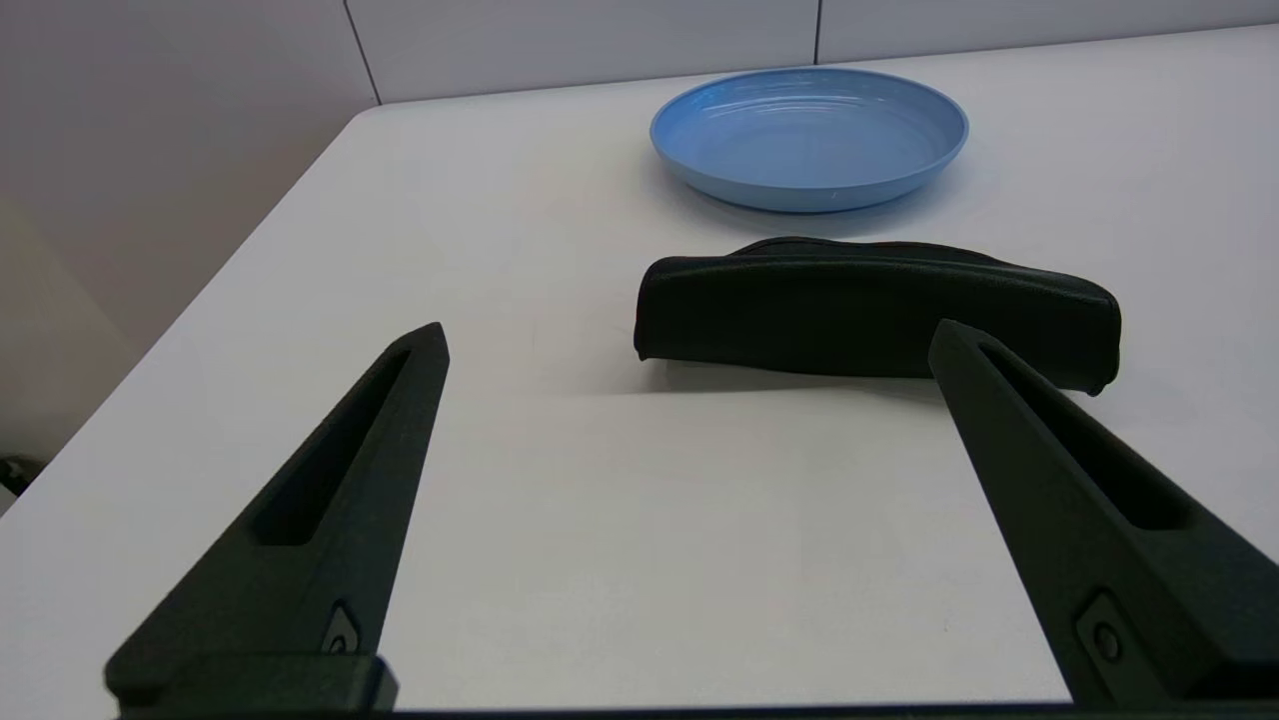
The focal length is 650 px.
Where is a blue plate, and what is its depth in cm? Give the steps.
Location: (809, 140)
Edge pixels: (651, 140), (966, 140)
Apparent size = 966 - 651 = 315 px
Real size ≈ 19.5 cm
Distance = focal length × real size / apparent size = 650 × 19.5 / 315 = 40.2 cm
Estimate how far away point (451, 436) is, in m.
0.273
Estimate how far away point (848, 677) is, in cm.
18.6
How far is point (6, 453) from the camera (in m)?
0.915
